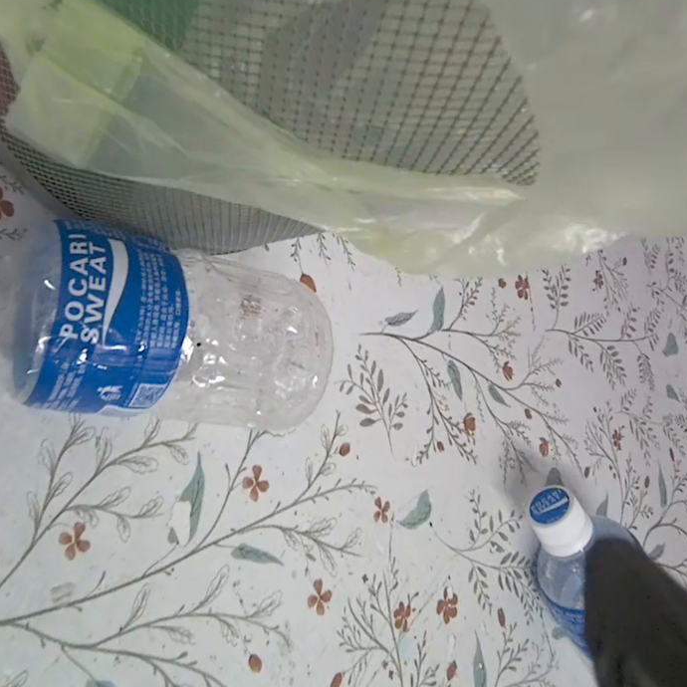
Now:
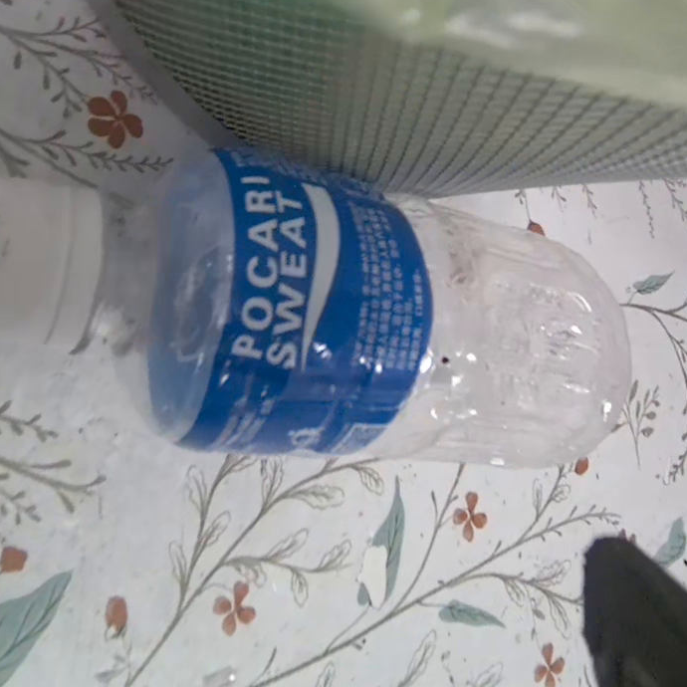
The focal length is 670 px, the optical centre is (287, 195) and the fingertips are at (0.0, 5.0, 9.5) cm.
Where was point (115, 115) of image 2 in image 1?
out of view
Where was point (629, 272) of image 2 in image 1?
[381, 310]
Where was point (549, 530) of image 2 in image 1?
[319, 495]
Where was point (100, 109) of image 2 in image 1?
out of view
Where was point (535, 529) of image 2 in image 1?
[307, 494]
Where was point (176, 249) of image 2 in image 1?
[28, 280]
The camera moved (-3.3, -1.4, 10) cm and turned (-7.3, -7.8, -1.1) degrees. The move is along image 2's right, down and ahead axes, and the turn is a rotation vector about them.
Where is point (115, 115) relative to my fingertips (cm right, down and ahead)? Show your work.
Same point in image 1: out of view, so can't triangulate
Depth by eye ≈ 17.5 cm
Right of the camera ≈ -4.5 cm
Down from the camera ≈ -1.9 cm
From the fingertips = (right, down, depth) − fingertips = (-4.5, -1.9, 17.5) − (0.0, 5.0, 9.5) = (-4.5, -6.9, 8.0) cm
Between the fingers? no
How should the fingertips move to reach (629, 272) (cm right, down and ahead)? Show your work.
Same point in image 1: (381, 310)
Lens distortion: small
Corrected for the turn = (381, 310) rotated by (7.3, 7.8, 1.1) degrees = (473, 228)
Parallax in x = 473 − 629 = -156 px
Pixels from centre = 473 − 287 = 186 px
Depth = (focal length × move right − pixels from centre × move ahead) ÷ parallax = (670 × (-3.3) − 186 × 10) ÷ (-156) = (-2211 − 1860) ÷ (-156) = -4071 ÷ (-156) = 26.1 cm
Right of the camera ≈ 13.5 cm
Down from the camera ≈ 2.8 cm
From the fingertips = (right, down, depth) − fingertips = (13.5, 2.8, 26.1) − (0.0, 5.0, 9.5) = (13.5, -2.2, 16.6) cm
Between the fingers? no
